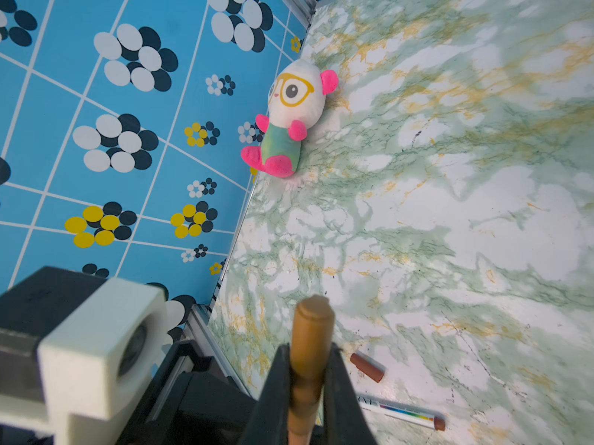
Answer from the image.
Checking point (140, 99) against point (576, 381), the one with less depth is point (576, 381).
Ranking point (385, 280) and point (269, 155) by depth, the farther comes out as point (269, 155).
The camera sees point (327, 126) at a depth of 0.429 m.
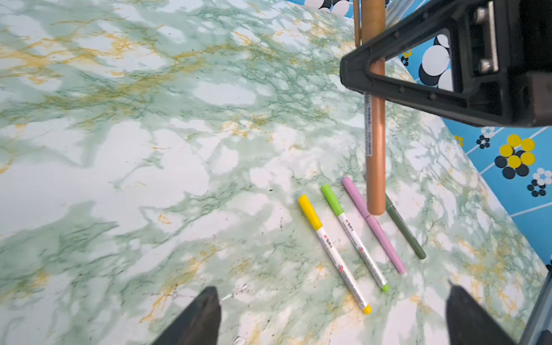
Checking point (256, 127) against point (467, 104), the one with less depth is point (467, 104).
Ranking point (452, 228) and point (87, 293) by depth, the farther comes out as point (452, 228).
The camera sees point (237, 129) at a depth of 0.389 m.
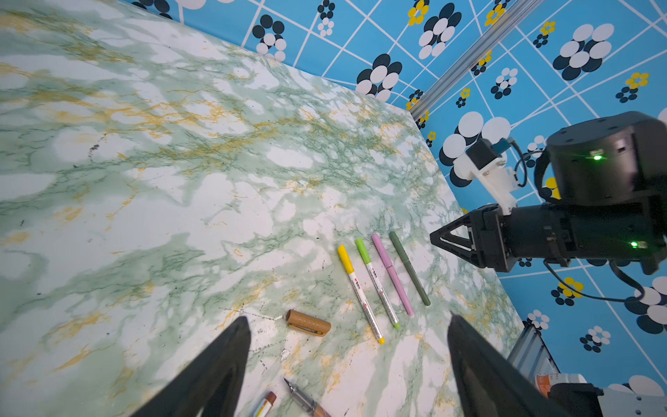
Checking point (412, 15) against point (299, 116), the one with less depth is point (299, 116).
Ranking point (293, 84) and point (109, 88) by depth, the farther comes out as point (293, 84).
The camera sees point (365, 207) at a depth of 0.456 m.
